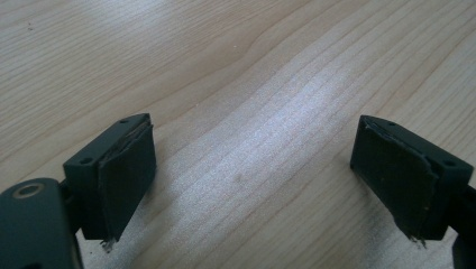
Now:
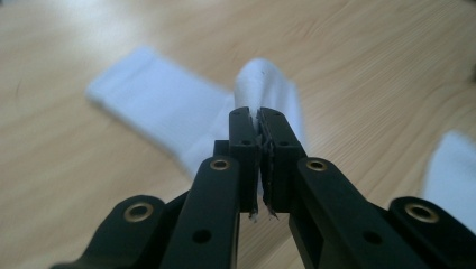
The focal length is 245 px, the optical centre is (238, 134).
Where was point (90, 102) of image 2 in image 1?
out of view
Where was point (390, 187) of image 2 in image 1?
out of view
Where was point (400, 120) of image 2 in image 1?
out of view
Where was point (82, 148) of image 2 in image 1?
out of view
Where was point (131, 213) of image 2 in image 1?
on the gripper
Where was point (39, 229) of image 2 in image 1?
out of view
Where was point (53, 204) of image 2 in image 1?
out of view
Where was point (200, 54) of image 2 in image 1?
out of view
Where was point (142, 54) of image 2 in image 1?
out of view
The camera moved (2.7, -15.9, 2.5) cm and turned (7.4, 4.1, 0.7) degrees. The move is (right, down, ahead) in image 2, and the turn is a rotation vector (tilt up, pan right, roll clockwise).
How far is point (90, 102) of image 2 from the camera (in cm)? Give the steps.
Same point in image 1: out of view, so can't triangulate
Depth ≈ 19.7 cm
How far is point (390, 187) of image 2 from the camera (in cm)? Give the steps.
Same point in image 1: out of view, so can't triangulate
Depth ≈ 17.8 cm
